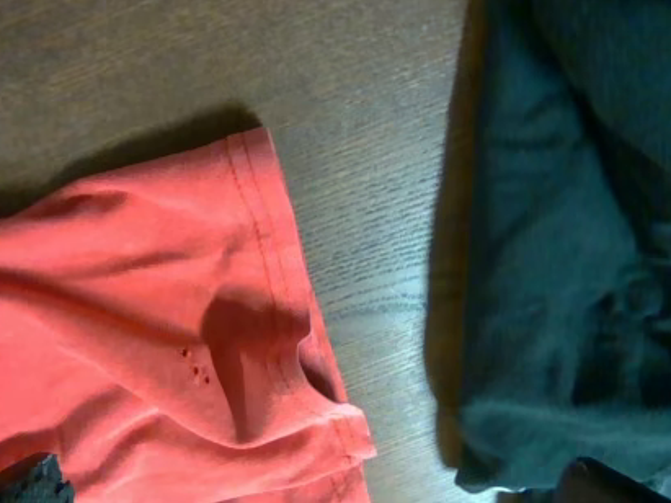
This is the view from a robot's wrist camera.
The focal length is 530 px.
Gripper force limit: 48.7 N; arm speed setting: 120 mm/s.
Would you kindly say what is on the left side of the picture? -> It is a piece of coral-red fabric with a stitched hem and a few small holes.
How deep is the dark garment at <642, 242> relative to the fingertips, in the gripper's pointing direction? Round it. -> Looks like 0.13 metres.
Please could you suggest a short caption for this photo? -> Red and dark fabrics on a wooden surface
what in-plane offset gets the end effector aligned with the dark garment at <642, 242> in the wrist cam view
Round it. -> That's 0.13 metres right and 0.00 metres up.
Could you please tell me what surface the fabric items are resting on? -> The fabric items are resting on a wood-grain surface.
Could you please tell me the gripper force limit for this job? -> 48.7 N
